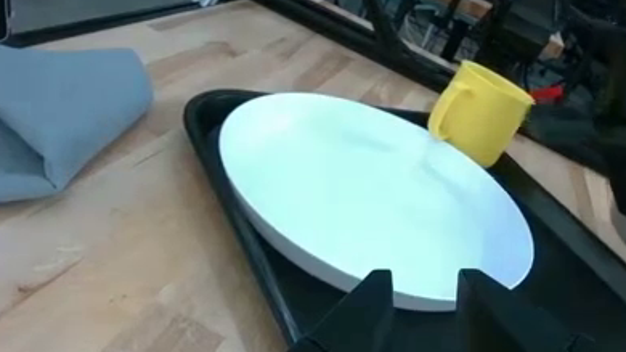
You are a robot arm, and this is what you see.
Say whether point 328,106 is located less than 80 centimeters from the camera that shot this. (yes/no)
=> Yes.
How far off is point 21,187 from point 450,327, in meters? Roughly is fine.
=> 0.26 meters.
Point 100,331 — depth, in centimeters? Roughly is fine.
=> 26 centimeters.
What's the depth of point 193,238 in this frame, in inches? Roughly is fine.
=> 13 inches.
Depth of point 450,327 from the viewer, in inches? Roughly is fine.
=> 13 inches.
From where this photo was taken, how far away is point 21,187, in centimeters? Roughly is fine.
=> 31 centimeters.
